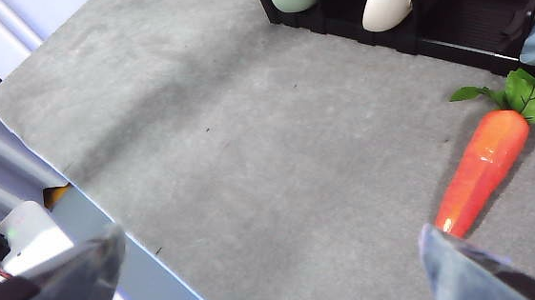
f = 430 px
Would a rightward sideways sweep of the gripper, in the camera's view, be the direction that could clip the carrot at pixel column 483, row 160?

yes

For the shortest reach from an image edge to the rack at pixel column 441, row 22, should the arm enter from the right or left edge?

right

